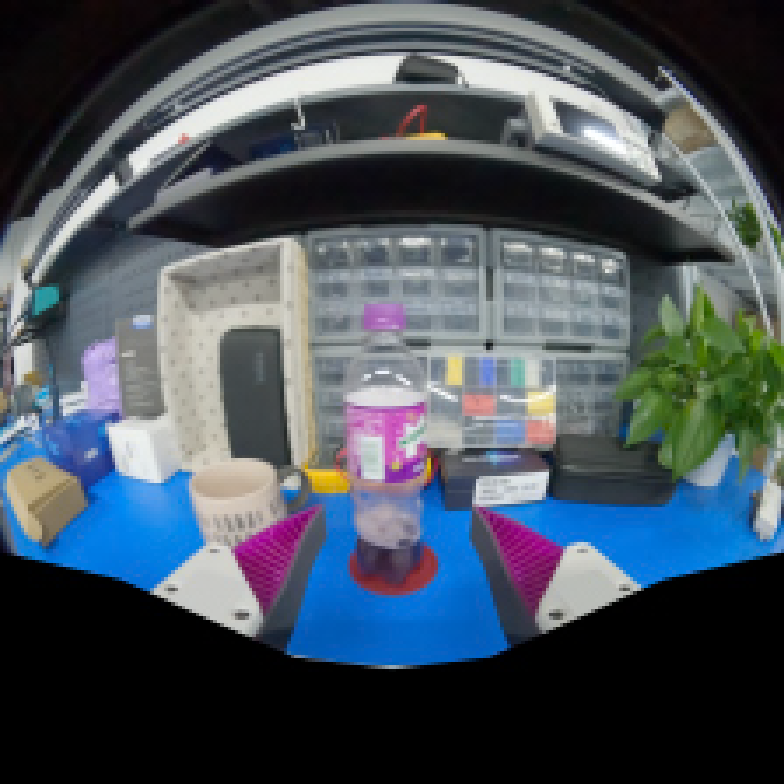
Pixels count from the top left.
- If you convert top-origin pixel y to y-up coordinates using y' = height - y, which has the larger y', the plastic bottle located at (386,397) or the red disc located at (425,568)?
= the plastic bottle
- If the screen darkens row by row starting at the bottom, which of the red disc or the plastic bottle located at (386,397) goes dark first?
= the red disc
